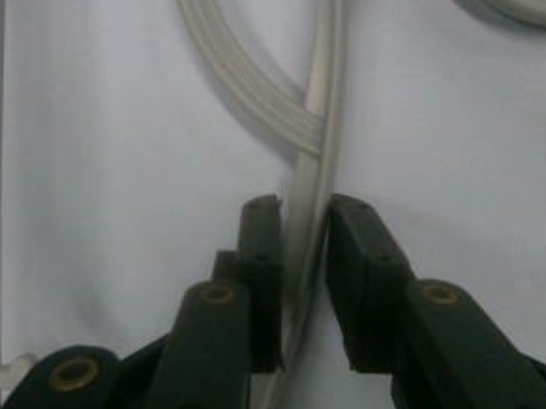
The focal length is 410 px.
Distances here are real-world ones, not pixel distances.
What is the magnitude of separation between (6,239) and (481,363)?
131mm

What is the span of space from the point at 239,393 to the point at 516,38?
0.11m

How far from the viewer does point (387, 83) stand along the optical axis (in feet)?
0.36

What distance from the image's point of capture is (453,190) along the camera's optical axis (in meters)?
0.11

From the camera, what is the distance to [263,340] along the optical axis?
0.07 m

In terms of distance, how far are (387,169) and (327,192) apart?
1.11 inches

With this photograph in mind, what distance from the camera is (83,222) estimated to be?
0.12m

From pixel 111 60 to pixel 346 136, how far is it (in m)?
0.07

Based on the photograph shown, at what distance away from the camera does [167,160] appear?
119 millimetres

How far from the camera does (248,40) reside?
116mm

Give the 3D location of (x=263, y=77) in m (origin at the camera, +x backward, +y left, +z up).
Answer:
(-0.092, 0.002, 0.029)

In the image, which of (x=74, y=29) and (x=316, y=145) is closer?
(x=316, y=145)

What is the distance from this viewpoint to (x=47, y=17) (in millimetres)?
125

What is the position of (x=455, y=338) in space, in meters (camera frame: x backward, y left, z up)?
(-0.058, -0.026, -0.019)

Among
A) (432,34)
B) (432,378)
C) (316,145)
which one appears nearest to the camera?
(432,378)

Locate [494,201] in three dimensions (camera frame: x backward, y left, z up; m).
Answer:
(-0.106, -0.057, 0.001)

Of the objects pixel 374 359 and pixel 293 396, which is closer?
pixel 374 359

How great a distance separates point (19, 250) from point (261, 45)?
0.10 m

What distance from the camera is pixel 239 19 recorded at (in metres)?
0.12

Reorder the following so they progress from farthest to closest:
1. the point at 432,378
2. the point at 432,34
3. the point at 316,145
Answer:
the point at 432,34 > the point at 316,145 > the point at 432,378

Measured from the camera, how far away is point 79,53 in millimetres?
123

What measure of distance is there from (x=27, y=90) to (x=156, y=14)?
4.8cm
